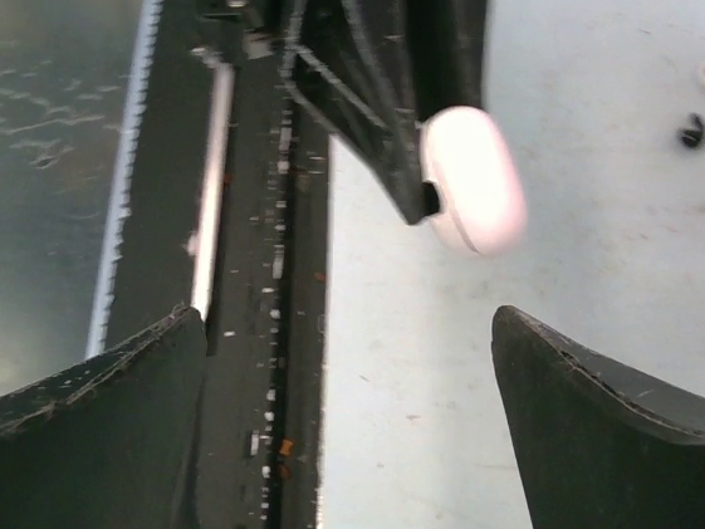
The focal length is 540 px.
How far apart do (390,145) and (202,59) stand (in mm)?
299

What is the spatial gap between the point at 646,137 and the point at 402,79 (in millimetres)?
296

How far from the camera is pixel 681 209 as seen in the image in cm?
37.6

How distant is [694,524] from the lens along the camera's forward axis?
0.06m

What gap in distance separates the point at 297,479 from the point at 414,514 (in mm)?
75

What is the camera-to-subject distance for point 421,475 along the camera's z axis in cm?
33.6

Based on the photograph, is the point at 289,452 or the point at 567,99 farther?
the point at 567,99

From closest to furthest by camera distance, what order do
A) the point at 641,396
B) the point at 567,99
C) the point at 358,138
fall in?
the point at 641,396 < the point at 358,138 < the point at 567,99

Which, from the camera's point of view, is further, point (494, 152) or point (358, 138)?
point (358, 138)

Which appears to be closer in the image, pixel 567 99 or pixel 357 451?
pixel 357 451

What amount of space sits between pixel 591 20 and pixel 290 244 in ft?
0.98

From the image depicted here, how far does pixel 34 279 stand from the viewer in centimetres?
38.4

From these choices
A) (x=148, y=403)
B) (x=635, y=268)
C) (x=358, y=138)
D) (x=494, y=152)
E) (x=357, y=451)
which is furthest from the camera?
(x=635, y=268)

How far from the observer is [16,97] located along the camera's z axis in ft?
1.41

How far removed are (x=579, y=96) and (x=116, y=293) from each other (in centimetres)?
37.0

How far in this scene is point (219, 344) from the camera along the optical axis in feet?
1.19

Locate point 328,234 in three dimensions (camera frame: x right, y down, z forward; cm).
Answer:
(-1.7, -2.2, 38.8)

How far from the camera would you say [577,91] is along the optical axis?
1.340ft

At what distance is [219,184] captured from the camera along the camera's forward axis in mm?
399

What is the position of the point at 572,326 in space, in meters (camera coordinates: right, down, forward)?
(0.145, 0.040, 0.358)

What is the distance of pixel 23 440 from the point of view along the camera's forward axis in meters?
0.07

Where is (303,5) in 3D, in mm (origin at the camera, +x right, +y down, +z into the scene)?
(-17, -88, 181)

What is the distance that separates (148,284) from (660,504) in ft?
1.18
